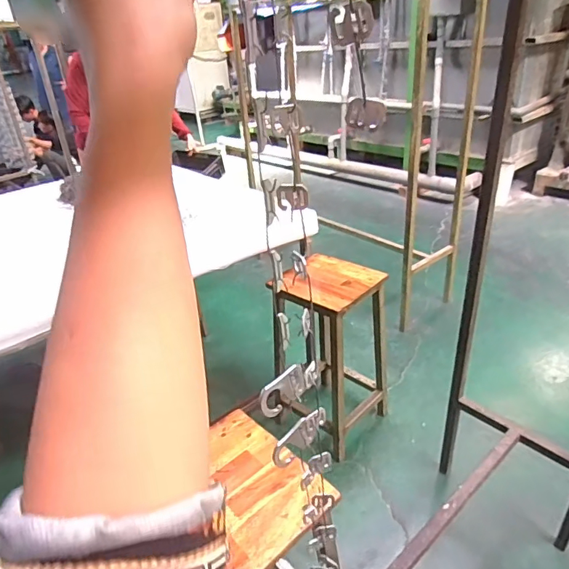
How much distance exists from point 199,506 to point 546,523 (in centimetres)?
160.3

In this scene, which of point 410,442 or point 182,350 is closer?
point 182,350

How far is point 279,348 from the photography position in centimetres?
174.3

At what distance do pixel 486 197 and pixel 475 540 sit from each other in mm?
1084

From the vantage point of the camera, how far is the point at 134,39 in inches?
8.12

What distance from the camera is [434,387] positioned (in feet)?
6.519

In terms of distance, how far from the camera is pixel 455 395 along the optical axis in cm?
144.3

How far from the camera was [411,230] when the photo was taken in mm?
2097

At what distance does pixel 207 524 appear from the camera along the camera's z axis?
206 mm

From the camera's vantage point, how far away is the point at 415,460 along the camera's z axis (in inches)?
66.15

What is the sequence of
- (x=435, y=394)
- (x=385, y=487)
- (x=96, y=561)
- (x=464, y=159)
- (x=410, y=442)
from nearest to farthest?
(x=96, y=561), (x=385, y=487), (x=410, y=442), (x=435, y=394), (x=464, y=159)

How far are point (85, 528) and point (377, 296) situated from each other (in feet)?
4.882

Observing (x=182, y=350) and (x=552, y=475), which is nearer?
(x=182, y=350)

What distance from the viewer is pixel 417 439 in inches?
69.36

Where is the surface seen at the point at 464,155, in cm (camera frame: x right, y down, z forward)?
(87.5, -62.9, 227.9)

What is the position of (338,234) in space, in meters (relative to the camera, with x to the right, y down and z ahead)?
(0.329, -0.299, 2.820)

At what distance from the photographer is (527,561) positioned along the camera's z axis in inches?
53.10

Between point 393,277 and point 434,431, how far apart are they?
3.331 ft

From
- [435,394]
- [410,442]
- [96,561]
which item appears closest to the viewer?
[96,561]

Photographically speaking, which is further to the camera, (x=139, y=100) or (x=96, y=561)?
(x=139, y=100)

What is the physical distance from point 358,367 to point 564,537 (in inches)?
44.29

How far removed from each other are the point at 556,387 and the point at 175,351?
2.186 meters

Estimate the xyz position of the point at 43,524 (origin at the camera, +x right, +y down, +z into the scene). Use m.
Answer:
(-0.088, 0.088, 0.171)
